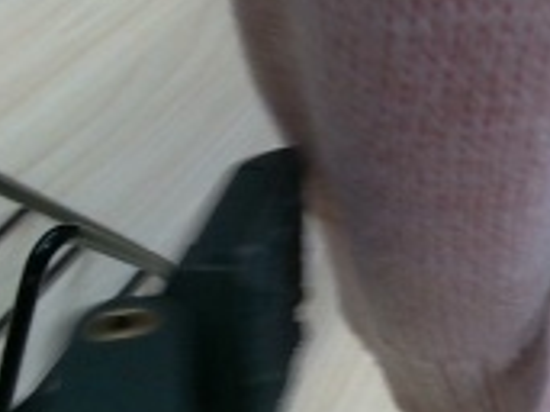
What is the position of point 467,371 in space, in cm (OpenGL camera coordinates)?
(3.5, -3.0, -12.4)

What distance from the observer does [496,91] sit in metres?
0.082

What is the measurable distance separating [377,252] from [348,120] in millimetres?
21

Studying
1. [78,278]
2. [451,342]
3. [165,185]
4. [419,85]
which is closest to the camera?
[419,85]

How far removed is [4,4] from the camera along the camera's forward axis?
0.431m

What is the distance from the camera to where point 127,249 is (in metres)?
0.328

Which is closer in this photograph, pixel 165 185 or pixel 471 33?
pixel 471 33

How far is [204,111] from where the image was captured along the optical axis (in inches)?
15.17

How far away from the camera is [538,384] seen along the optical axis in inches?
5.09

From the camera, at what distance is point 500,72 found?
0.244ft

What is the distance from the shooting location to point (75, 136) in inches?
14.52

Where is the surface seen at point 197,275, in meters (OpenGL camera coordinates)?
(-0.007, -0.007, -0.075)

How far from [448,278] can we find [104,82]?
0.318 m

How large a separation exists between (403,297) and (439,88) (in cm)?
4.2

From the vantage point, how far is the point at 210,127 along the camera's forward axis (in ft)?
1.240

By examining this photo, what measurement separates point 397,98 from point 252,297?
0.115 ft

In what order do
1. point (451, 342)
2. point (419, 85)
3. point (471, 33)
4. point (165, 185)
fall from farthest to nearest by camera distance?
point (165, 185) → point (451, 342) → point (419, 85) → point (471, 33)

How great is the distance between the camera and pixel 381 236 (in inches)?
4.02

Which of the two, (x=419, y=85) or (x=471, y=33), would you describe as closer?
(x=471, y=33)

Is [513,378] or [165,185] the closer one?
[513,378]

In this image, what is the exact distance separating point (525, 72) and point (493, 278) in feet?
0.154

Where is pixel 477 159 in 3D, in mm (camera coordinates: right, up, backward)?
(28, 6, -94)

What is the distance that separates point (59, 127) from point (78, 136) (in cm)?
1.2
